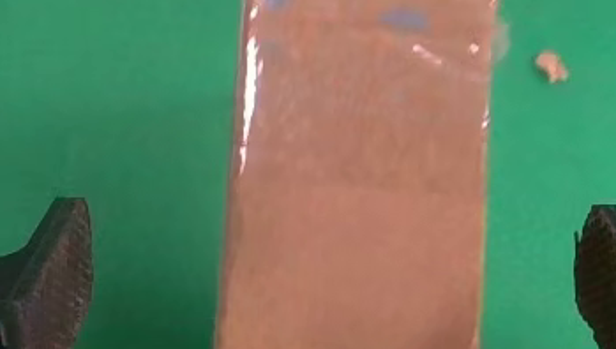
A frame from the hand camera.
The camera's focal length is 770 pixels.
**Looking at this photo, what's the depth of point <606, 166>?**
45.2 centimetres

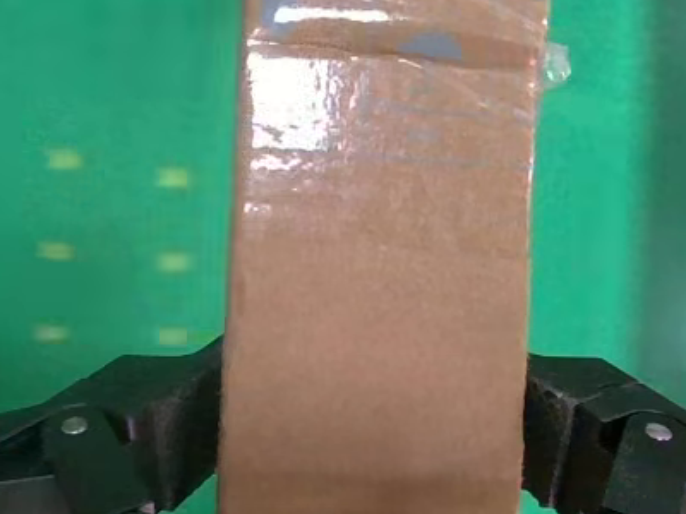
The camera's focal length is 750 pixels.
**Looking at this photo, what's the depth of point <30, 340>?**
49.6 centimetres

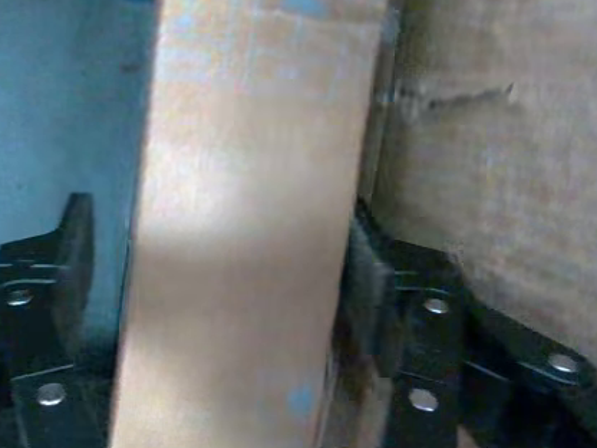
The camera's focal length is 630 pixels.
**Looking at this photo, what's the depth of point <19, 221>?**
29.0 centimetres

